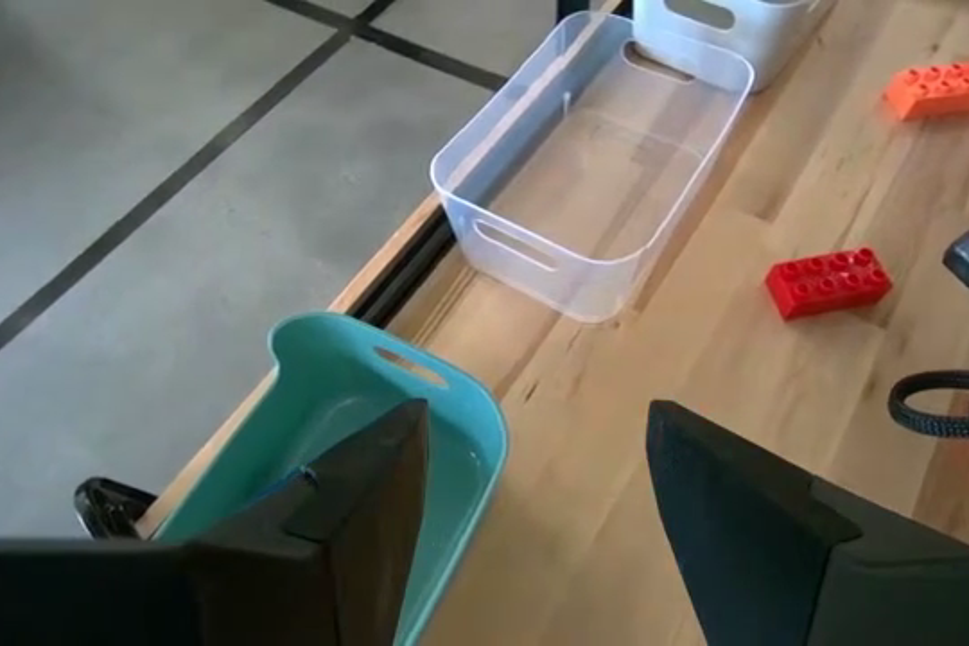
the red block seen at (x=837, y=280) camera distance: 36.2cm
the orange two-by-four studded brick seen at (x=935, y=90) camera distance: 43.2cm
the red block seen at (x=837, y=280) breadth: 3.5cm
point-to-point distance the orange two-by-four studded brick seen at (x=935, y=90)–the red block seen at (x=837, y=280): 20.2cm
